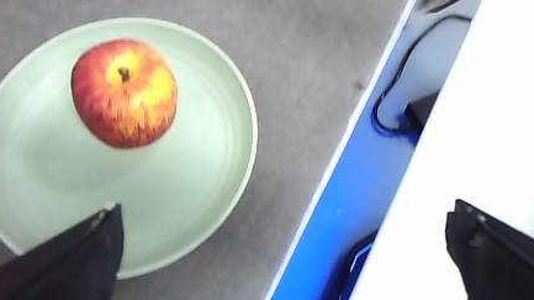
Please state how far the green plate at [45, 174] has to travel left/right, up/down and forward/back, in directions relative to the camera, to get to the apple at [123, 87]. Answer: Right: 8.1 centimeters, up: 6.1 centimeters, back: 8.3 centimeters.
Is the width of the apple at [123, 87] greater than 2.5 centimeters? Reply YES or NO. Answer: YES.
